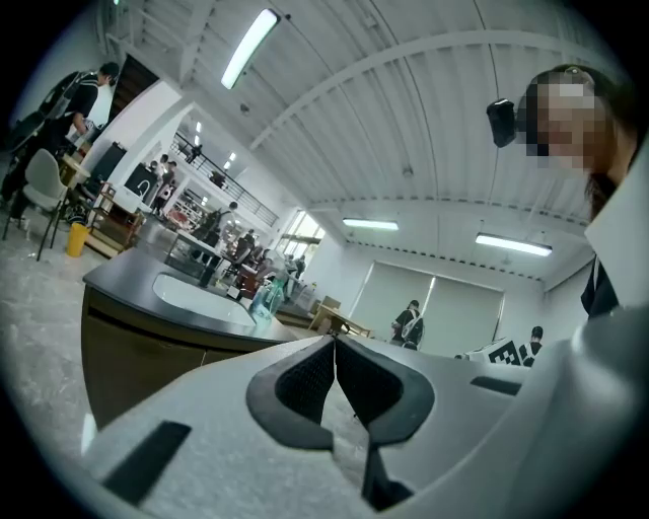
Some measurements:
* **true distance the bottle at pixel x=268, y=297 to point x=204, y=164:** 8.54 meters
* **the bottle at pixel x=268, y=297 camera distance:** 0.76 meters
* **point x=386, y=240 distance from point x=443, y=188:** 2.21 meters
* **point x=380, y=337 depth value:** 3.54 meters
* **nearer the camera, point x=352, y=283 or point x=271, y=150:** point x=271, y=150
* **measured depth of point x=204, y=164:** 5.31 meters
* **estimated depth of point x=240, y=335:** 0.46 meters
